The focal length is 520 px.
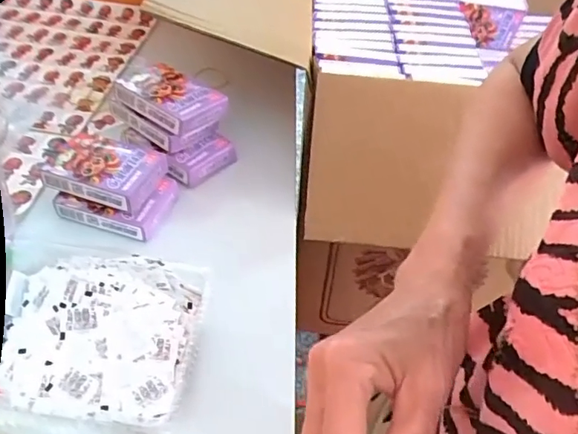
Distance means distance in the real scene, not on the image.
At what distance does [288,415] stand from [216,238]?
0.587ft

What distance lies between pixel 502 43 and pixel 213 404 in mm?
653

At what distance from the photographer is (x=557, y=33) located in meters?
0.32

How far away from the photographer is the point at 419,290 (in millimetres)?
280

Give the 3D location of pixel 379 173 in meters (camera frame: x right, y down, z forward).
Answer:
(0.091, -0.044, 0.526)

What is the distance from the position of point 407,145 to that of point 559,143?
20.9 centimetres

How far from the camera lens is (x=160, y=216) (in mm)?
480

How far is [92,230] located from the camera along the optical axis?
47.4 centimetres

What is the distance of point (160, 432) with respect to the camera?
0.36m

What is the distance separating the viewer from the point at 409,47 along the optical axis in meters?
0.61

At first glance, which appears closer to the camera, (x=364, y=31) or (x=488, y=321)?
(x=488, y=321)

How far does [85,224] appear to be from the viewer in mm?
473

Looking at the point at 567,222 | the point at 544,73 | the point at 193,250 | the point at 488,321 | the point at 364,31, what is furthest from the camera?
the point at 364,31

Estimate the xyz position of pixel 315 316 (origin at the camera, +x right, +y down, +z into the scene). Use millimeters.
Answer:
(43, 161, 844)

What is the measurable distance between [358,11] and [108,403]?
536 mm

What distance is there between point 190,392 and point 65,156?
24.2cm

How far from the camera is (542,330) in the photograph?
8.79 inches

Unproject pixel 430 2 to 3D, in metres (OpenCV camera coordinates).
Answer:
(0.192, -0.291, 0.707)

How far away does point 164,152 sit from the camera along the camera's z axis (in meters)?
0.52

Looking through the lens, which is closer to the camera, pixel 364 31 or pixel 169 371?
pixel 169 371

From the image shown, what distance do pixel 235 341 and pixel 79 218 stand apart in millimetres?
182

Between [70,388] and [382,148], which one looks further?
[382,148]

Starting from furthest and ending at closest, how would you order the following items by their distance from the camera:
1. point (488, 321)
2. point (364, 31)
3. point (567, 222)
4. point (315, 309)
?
1. point (315, 309)
2. point (364, 31)
3. point (488, 321)
4. point (567, 222)
